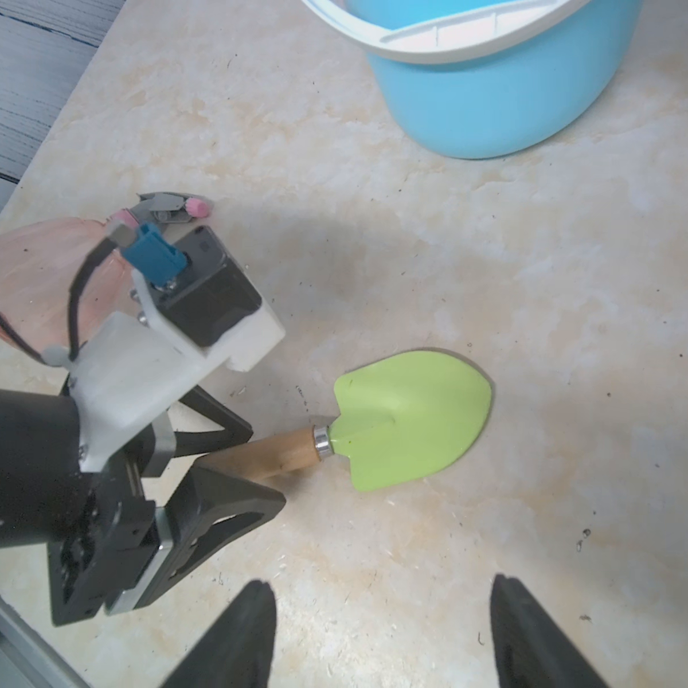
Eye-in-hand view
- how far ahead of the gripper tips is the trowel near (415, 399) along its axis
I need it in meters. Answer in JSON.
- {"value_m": 0.140}
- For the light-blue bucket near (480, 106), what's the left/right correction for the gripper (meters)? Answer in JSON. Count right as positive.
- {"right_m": 0.053}
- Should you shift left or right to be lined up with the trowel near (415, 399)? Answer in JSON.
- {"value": "right"}
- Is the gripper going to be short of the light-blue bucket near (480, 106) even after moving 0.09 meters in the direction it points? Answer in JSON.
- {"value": true}
